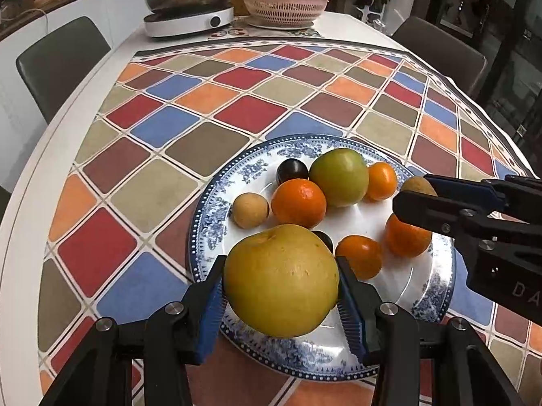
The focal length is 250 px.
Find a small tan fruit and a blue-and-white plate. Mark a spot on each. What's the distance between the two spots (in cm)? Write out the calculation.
Small tan fruit: at (250, 210), depth ≈ 17.9 cm
Blue-and-white plate: at (211, 215), depth ≈ 18.5 cm
Difference in the image plane ≈ 3.1 cm
Depth difference = 18.5 - 17.9 = 0.6 cm
Distance = √(difference in the image plane² + depth difference²) = √(3.1² + 0.6²) = 3.2 cm
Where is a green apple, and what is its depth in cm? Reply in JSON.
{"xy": [339, 176], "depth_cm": 17.9}
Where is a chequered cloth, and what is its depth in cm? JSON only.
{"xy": [244, 101], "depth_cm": 30.3}
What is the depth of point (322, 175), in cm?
18.1
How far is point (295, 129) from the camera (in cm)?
27.3
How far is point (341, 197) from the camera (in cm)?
18.4
